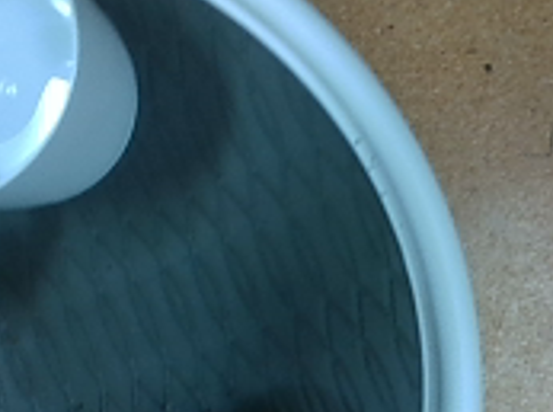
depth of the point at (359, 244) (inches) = 11.2
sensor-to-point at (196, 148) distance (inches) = 11.4
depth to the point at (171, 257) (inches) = 11.3
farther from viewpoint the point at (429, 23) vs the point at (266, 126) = point at (429, 23)
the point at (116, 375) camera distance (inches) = 11.3
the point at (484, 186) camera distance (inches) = 18.0
